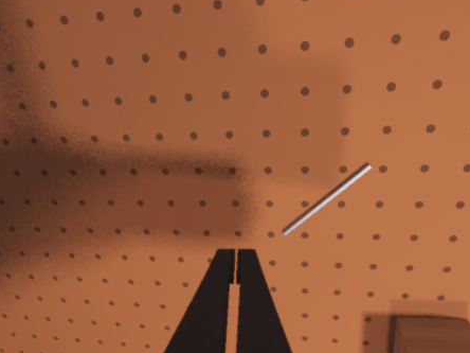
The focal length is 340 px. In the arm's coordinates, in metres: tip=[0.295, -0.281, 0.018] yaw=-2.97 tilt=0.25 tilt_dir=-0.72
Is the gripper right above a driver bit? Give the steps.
Driver bit: at (328, 198)
Going straight down, the gripper lands at: (255, 203)
Error right in the picture ≈ 0.046 m
Error up in the picture ≈ 0.008 m
Picture right, in the arm's axes = (cos(yaw), sin(yaw)) = (cos(-2.97), sin(-2.97)) = (-0.985, -0.171)
Picture up, in the arm's axes = (-sin(yaw), cos(yaw)) = (0.171, -0.985)
Move = error right × picture right + error up × picture up = 0.046 × (-0.985, -0.171) + 0.008 × (0.171, -0.985) = (-0.044, -0.016) m
New position = tip + move = (0.295, -0.281) + (-0.044, -0.016) = (0.251, -0.297) m
Distance to move = √((-0.044)² + (-0.016)²) = 0.047 m
Lined up (within 0.02 m)? 0.047 ≥ 0.02, so no
